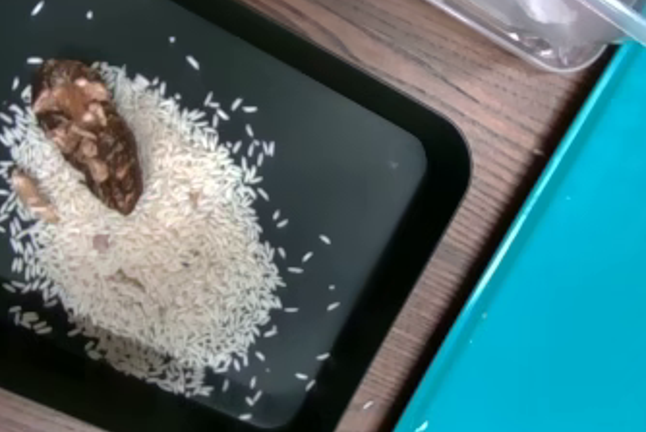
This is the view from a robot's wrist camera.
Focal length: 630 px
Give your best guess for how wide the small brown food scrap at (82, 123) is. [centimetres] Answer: 2.7
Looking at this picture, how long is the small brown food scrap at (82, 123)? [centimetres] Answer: 7.0
